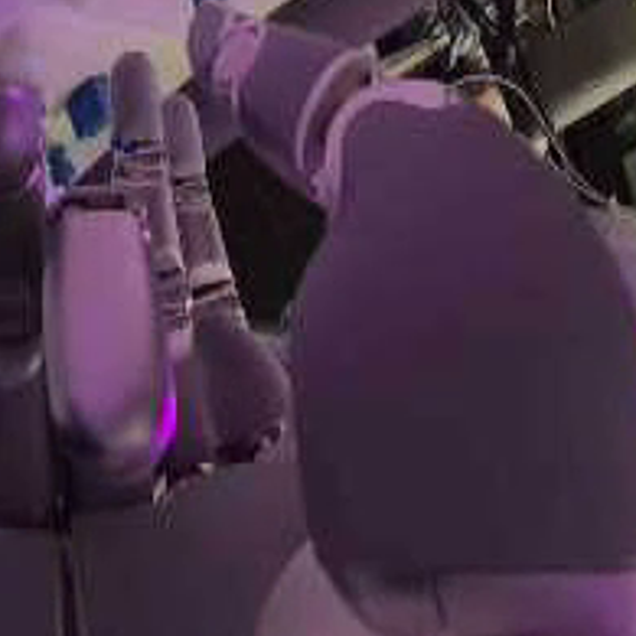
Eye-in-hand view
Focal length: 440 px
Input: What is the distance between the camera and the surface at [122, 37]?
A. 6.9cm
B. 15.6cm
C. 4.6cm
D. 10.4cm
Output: B
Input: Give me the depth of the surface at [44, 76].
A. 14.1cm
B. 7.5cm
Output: A
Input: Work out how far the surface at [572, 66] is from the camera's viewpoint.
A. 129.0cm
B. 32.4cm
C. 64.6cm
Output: A
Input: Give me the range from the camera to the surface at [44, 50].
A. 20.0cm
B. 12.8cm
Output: B
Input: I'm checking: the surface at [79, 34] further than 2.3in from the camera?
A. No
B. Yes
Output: B
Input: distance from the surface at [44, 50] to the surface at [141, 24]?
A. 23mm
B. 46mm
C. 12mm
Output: B
